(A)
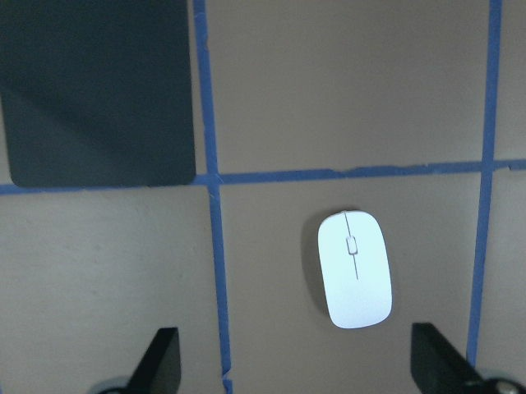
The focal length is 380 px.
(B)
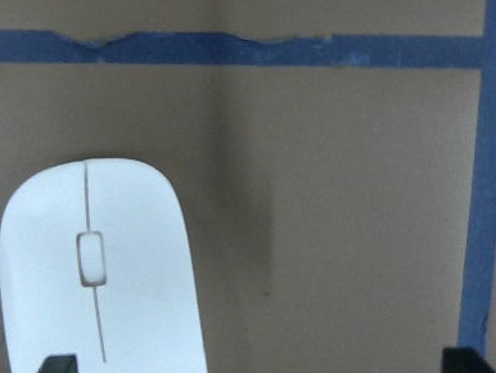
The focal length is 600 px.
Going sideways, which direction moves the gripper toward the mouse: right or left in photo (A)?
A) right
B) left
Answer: A
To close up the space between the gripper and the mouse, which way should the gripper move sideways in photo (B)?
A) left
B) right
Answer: A
